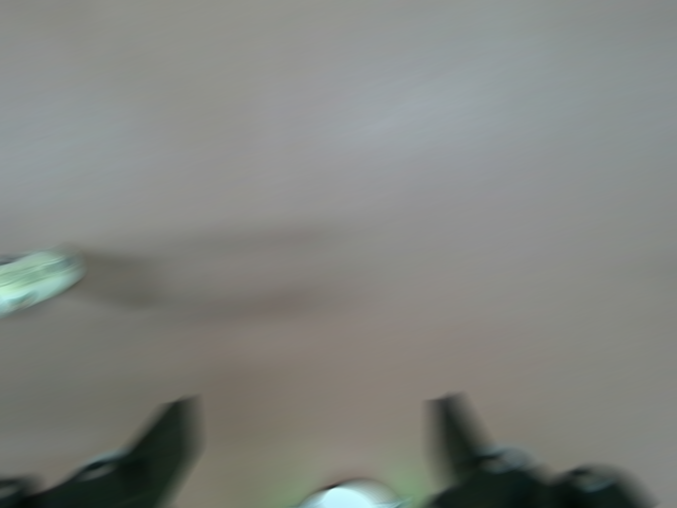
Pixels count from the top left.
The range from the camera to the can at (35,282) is 54.5 cm.
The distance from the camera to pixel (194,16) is 55.0 cm.
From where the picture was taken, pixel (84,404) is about 68.0 cm away.
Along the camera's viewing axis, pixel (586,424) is 67.2 cm out.
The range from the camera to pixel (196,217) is 60.8 cm.
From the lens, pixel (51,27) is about 55.6 cm away.
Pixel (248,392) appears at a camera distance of 67.0 cm.
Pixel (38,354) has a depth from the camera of 66.1 cm.
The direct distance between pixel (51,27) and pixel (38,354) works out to 49.3 cm.
